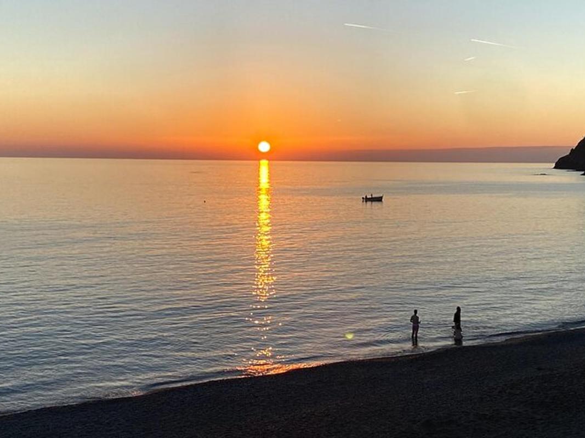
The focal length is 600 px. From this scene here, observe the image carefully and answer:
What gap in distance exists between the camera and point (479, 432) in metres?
16.7

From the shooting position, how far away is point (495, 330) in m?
32.1

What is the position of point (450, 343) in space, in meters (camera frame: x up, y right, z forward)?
(-6.16, 7.80, 29.63)

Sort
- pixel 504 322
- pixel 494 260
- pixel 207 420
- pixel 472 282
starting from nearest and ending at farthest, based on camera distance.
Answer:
1. pixel 207 420
2. pixel 504 322
3. pixel 472 282
4. pixel 494 260

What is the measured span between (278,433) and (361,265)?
3814 centimetres

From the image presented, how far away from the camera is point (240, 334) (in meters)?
31.7

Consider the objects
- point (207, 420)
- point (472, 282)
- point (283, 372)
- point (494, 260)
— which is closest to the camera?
point (207, 420)

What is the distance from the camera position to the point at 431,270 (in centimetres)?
5126

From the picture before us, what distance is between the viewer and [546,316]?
1392 inches

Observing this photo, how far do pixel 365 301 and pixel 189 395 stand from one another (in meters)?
19.7

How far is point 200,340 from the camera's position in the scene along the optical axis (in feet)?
99.7

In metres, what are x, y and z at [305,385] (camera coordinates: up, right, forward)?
(-6.36, 0.48, 22.90)

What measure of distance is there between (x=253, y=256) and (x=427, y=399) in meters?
41.2

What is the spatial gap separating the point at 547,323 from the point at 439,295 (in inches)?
349

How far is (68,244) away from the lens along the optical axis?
6593 cm

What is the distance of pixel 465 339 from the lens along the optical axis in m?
30.5

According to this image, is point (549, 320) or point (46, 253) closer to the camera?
point (549, 320)

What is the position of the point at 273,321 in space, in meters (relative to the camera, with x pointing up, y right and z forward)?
(-5.91, -1.10, 34.57)

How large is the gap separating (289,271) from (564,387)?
32757mm

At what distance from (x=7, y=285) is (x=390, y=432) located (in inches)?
1402

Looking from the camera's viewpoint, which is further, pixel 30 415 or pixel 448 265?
pixel 448 265

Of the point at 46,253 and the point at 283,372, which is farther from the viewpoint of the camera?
the point at 46,253

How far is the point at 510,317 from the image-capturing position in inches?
1379
